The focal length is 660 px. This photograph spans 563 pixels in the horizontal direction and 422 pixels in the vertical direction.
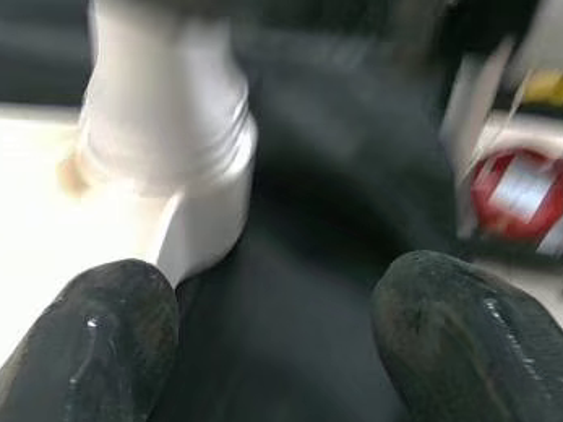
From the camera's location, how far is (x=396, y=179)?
0.24 meters

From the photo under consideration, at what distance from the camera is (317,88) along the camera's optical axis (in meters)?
0.27

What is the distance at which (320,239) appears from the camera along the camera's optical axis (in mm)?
218

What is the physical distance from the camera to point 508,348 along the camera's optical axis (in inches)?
2.67

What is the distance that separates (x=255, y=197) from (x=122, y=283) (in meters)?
0.15

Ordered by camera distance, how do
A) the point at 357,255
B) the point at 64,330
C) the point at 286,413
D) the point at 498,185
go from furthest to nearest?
the point at 498,185, the point at 357,255, the point at 286,413, the point at 64,330

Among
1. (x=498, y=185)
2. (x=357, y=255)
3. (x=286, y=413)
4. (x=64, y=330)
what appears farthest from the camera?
(x=498, y=185)

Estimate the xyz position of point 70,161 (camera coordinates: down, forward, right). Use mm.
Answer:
(-17, 213, -70)

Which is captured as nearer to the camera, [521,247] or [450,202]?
[450,202]

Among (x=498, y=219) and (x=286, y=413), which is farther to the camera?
(x=498, y=219)

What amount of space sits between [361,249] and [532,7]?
11.0cm

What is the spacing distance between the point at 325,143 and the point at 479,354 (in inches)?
7.22

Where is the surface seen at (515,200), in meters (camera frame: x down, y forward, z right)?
(-0.017, 1.089, 0.371)

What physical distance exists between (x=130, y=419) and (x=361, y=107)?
0.21 metres

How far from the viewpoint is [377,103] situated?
0.27 metres

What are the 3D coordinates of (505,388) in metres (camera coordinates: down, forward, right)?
(0.017, 0.065, 0.021)

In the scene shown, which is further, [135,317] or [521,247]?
[521,247]

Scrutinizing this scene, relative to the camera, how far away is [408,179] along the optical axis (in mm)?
246

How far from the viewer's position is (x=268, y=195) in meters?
0.23

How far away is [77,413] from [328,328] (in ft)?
0.45

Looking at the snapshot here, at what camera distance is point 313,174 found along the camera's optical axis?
23.9 centimetres

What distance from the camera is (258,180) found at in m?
0.24
